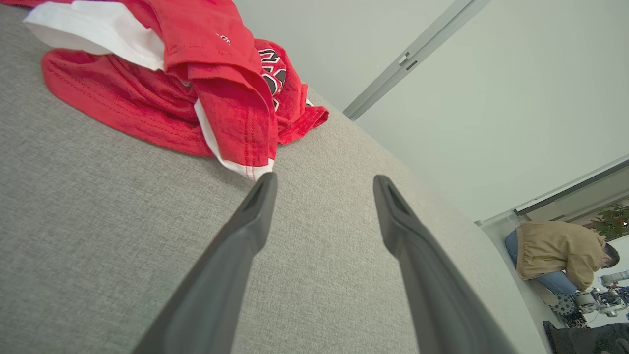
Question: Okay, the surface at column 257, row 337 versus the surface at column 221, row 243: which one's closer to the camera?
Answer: surface at column 221, row 243

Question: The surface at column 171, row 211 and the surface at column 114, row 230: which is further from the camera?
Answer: surface at column 171, row 211

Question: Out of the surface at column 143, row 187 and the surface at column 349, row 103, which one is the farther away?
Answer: surface at column 349, row 103

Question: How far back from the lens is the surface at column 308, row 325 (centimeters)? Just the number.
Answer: 18.2

